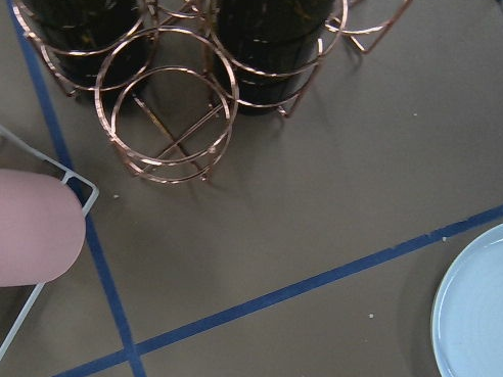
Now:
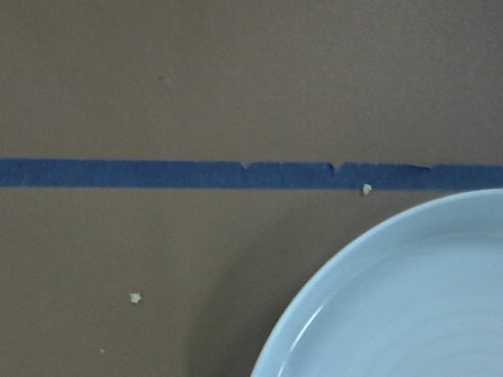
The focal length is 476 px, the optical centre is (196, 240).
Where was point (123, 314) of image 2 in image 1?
[370, 323]
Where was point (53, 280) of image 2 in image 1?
[339, 319]
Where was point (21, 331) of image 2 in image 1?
[335, 343]
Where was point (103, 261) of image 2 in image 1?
[355, 305]
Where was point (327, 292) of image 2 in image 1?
[446, 286]
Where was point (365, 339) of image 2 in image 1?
[467, 299]
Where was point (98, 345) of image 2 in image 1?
[365, 338]
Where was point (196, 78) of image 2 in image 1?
[362, 222]
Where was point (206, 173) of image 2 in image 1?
[380, 257]
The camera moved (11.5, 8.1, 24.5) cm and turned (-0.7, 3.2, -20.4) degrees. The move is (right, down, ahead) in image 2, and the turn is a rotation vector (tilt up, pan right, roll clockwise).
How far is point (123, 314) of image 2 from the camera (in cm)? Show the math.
Same point in image 1: (370, 323)
Lens distortion: small
Corrected for the turn = (370, 323) rotated by (0.7, -3.2, 20.4) degrees = (303, 366)
Shift in x = 303 - 123 = 180 px
Pixels from centre = 303 - 196 = 107 px
Depth = (focal length × move right - pixels from centre × move ahead) / shift = (476 × 11.5 - 107 × 24.5) / 180 = (5474 - 2621.5) / 180 = 2852.5 / 180 = 15.8 cm
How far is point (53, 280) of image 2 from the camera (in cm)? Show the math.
Same point in image 1: (339, 319)
Lens distortion: small
Corrected for the turn = (339, 319) rotated by (0.7, -3.2, 20.4) degrees = (276, 352)
Shift in x = 276 - 53 = 223 px
Pixels from centre = 276 - 196 = 80 px
Depth = (focal length × move right - pixels from centre × move ahead) / shift = (476 × 11.5 - 80 × 24.5) / 223 = (5474 - 1960) / 223 = 3514 / 223 = 15.8 cm
